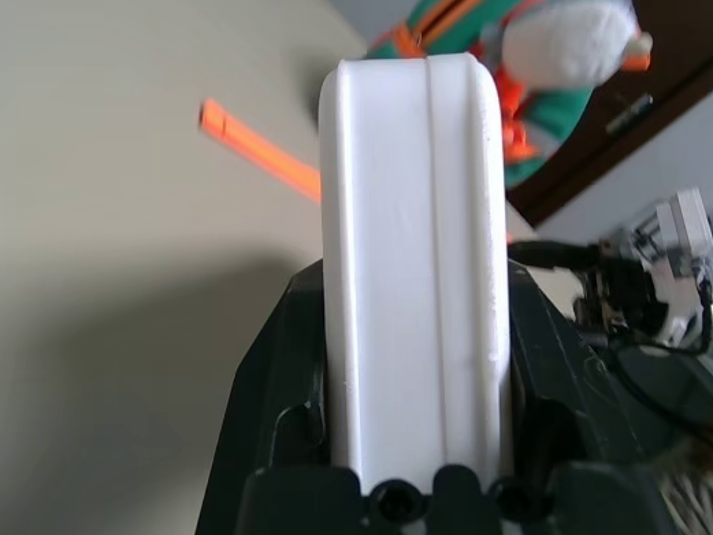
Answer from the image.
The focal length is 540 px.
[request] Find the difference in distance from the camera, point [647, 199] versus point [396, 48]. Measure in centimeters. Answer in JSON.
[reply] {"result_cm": 165.6}
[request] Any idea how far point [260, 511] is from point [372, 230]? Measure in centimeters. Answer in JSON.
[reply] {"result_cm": 4.2}
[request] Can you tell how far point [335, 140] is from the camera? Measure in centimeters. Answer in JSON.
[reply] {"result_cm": 8.4}
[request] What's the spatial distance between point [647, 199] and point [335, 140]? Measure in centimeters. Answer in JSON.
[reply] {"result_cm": 234.2}
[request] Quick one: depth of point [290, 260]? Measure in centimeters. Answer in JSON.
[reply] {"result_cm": 29.9}
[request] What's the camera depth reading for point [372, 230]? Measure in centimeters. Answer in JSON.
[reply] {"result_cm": 8.3}
